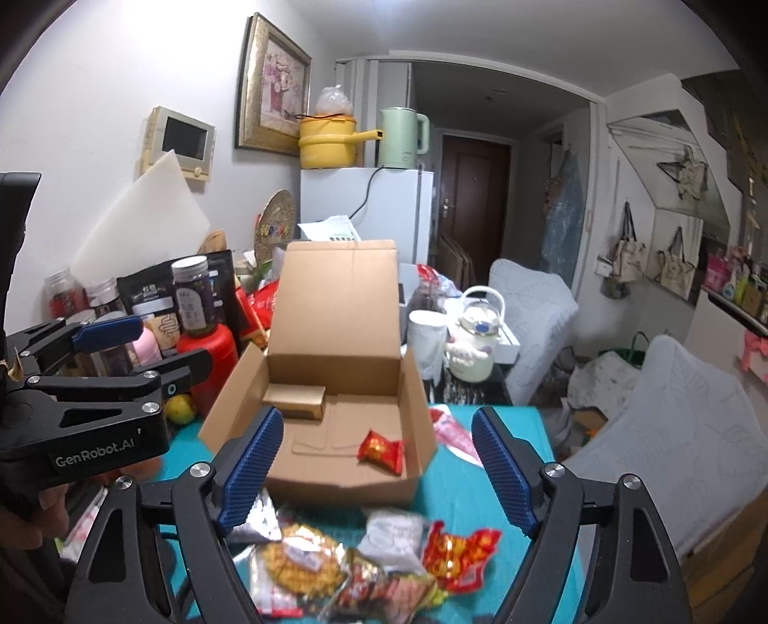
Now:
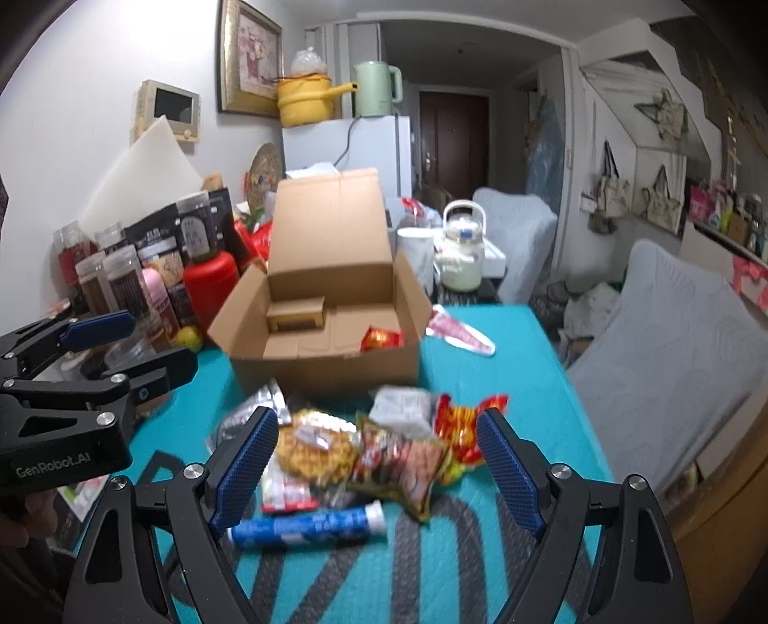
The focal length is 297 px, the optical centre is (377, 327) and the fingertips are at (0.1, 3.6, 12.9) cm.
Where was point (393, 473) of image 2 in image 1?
[378, 604]
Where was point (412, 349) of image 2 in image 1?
[411, 481]
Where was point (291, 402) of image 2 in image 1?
[281, 513]
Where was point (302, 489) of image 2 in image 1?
[289, 598]
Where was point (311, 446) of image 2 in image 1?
[300, 565]
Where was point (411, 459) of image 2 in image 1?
[396, 596]
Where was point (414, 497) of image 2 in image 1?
[396, 621]
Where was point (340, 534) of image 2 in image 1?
out of view
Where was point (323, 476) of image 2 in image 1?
[310, 592]
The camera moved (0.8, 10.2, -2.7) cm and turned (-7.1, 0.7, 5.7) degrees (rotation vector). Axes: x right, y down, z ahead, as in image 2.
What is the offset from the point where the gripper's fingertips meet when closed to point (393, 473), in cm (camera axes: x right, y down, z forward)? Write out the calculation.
In image 1: (378, 604)
Lens distortion: too large to triangulate
Depth by eye: about 24.4 cm
Right of the camera: about 1.5 cm
Down from the camera: about 13.1 cm
From the fingertips = (right, down, depth) - fingertips = (1.5, 13.1, 24.4) - (0.1, 3.6, 12.9) = (1.4, 9.5, 11.5) cm
Would closing now pinch that exact spot? no
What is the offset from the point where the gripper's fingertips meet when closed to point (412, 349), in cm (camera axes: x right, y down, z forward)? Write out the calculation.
In image 1: (411, 481)
Lens distortion: too large to triangulate
Depth by eye: about 33.9 cm
Right of the camera = (x - centre x) * depth / focal length = (412 - 377) * 33.9 / 297 = 4.0 cm
Down from the camera = (y - centre y) * depth / focal length = (349 - 327) * 33.9 / 297 = 2.5 cm
From the fingertips = (right, down, depth) - fingertips = (4.0, 2.5, 33.9) - (0.1, 3.6, 12.9) = (3.9, -1.1, 21.0) cm
Would closing now pinch that exact spot? no
